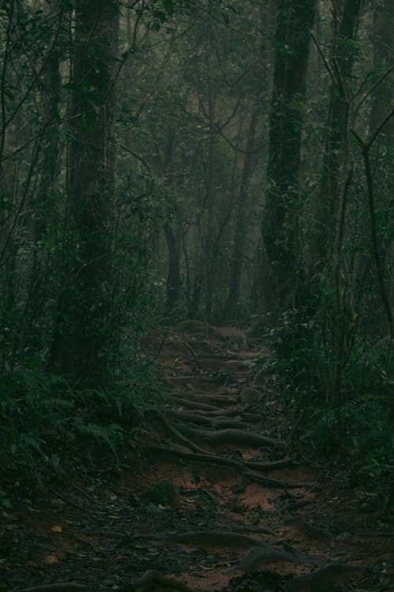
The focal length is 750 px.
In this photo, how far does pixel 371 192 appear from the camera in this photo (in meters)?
5.90

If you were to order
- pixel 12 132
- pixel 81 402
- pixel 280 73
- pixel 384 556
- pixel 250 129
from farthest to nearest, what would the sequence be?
pixel 250 129 > pixel 12 132 > pixel 280 73 > pixel 81 402 > pixel 384 556

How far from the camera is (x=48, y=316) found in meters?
8.37

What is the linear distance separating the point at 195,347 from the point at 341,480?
27.5 ft

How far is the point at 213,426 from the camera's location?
394 inches

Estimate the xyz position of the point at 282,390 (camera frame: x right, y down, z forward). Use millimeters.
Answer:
(1061, 1168, 9266)

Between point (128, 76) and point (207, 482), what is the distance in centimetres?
1441

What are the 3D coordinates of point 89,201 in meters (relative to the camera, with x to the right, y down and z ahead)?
(-1.22, -1.07, 8.47)

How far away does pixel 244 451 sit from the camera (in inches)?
370

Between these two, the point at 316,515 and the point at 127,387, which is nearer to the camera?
the point at 316,515

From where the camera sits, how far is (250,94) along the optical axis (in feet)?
73.3

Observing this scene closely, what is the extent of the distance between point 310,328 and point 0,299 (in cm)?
358

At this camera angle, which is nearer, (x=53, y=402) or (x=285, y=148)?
(x=53, y=402)

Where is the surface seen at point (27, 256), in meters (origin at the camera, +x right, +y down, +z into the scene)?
(-2.05, -0.47, 9.02)

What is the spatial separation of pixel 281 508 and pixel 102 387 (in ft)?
7.43

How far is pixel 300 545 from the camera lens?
6.25 m

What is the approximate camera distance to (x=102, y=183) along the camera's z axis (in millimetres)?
8672

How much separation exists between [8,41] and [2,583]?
14.1 ft

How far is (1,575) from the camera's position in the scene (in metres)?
4.61

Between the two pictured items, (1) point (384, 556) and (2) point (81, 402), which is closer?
(1) point (384, 556)

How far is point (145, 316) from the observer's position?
8.79 meters

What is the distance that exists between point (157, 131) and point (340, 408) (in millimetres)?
15403

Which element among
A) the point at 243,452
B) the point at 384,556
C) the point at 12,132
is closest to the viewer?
the point at 384,556
